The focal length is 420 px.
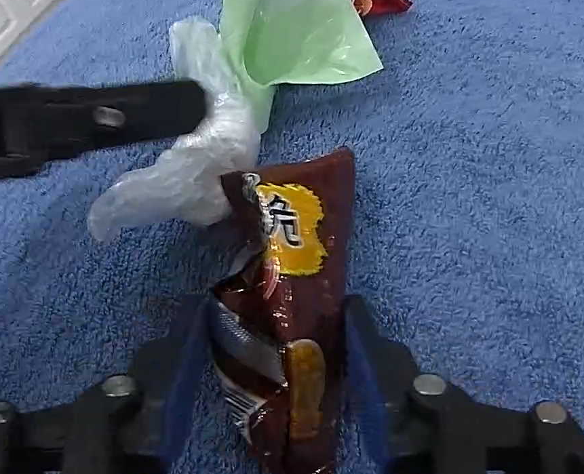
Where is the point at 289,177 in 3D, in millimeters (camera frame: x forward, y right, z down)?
(118, -1, -17)

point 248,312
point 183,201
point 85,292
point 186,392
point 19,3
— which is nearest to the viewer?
point 186,392

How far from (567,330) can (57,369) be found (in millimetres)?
177

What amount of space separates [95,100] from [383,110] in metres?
0.115

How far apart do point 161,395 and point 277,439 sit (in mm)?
39

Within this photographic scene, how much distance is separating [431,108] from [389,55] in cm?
4.3

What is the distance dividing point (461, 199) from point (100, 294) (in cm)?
13.9

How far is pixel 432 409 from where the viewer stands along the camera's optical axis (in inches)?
2.84

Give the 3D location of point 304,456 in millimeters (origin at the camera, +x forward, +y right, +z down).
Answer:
(100, 4, 58)

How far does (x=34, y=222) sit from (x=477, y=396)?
0.204 meters

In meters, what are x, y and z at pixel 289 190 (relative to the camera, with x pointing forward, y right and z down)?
(0.115, -0.001, -0.013)

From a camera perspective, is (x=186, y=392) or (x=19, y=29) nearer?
(x=186, y=392)

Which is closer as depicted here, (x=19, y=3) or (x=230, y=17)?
(x=230, y=17)

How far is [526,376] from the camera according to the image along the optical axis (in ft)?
0.337

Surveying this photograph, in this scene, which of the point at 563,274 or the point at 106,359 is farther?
the point at 106,359

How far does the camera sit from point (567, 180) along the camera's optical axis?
0.129 metres

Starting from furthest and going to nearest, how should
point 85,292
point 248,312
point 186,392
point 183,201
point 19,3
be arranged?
point 19,3 > point 85,292 > point 183,201 > point 248,312 > point 186,392

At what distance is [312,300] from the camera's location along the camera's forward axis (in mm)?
104

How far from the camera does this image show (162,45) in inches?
9.49

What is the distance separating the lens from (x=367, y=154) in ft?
0.514

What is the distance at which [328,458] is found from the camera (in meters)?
0.101

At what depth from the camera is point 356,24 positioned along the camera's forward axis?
15.9 cm

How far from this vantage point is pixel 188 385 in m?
0.088
